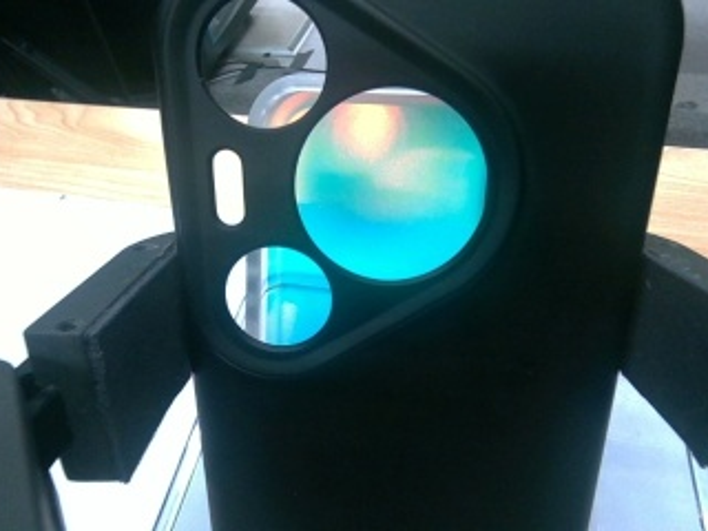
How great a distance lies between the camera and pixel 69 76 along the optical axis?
1.304 metres

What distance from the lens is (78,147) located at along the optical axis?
0.321 m

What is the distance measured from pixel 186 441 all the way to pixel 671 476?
0.533 ft

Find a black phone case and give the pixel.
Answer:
[425, 332]

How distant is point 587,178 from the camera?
0.246 ft

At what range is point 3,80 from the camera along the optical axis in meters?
1.237

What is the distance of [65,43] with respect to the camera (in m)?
1.227

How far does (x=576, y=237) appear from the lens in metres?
0.078

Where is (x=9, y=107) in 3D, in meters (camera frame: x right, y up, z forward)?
(-0.254, 0.117, 0.357)

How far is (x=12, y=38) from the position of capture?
3.955ft

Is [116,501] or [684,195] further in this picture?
[684,195]

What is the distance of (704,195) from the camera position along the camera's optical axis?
244mm

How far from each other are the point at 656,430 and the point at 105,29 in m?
1.409

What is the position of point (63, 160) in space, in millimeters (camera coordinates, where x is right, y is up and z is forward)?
(-190, 69, 315)

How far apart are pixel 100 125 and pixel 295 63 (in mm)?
1307

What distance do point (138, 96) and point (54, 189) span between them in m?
1.205

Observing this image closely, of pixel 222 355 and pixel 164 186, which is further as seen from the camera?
pixel 164 186
